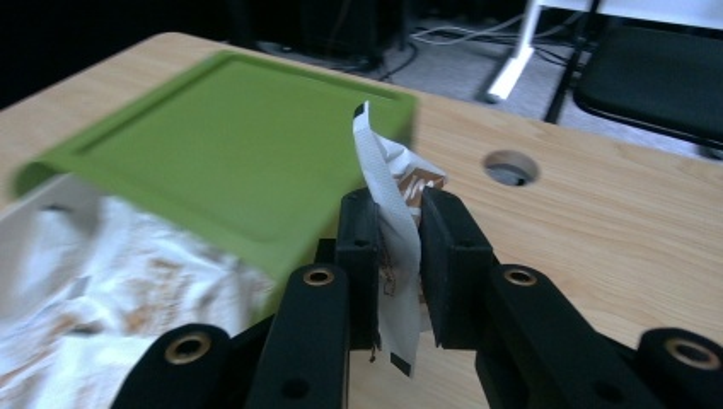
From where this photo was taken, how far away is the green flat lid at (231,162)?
It's roughly 16.4 centimetres from the lens.
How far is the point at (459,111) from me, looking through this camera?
40.4 centimetres or so.
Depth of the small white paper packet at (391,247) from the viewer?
Around 9.5 centimetres.
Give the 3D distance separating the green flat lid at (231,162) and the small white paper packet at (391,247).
Best guess: 10.0 centimetres.
